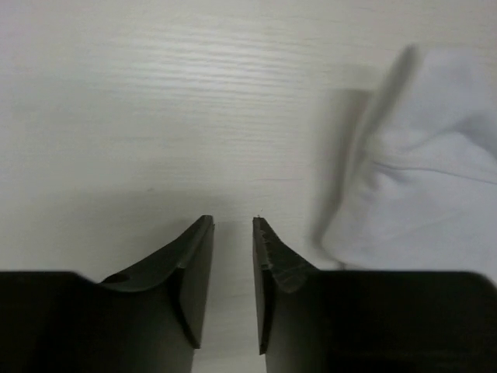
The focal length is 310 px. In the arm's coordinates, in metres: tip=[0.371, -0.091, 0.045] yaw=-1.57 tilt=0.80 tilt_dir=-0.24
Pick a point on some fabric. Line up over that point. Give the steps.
Fabric: at (439, 122)
Where the gripper would land: (220, 211)
Gap right in the picture ≈ 0.093 m
Gap up in the picture ≈ 0.049 m
Picture right, in the arm's axes = (cos(yaw), sin(yaw)) = (cos(-1.57), sin(-1.57)) = (0.001, -1.000)
Picture up, in the arm's axes = (-sin(yaw), cos(yaw)) = (1.000, 0.001)
Move = gap right * picture right + gap up * picture up = 0.093 * (0.001, -1.000) + 0.049 * (1.000, 0.001) = (0.049, -0.093) m
Goal = tip + move = (0.371, -0.091) + (0.049, -0.093) = (0.420, -0.184) m
Distance to move = sqrt(0.049^2 + (-0.093)^2) = 0.105 m
Lined up to begin with (within 0.02 m)? 0.105 >= 0.02, so no
